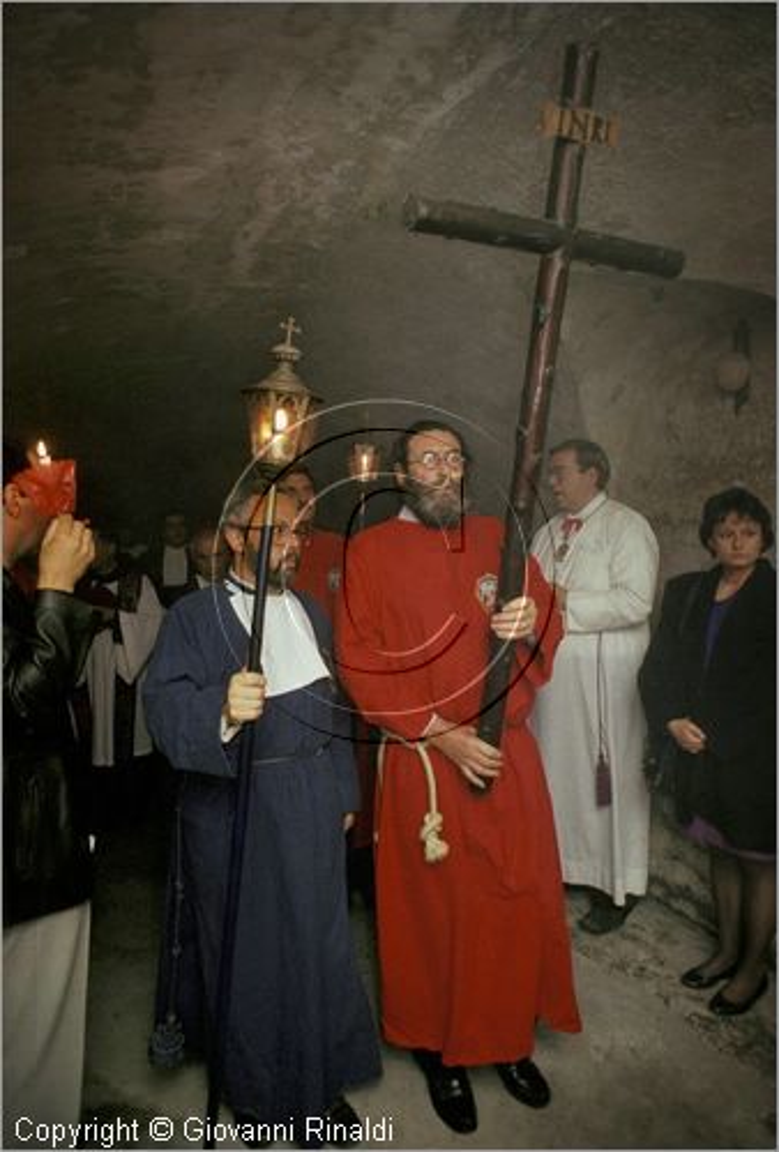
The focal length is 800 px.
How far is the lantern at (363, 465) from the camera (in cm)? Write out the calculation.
Edge pixels: (363, 441), (363, 484)
Physical size: about 16.1 cm
Size in pixels = 484 - 441 = 43 px
Depth = focal length * physical size / size in pixels = 800 * 16.1 / 43 = 299.5 cm
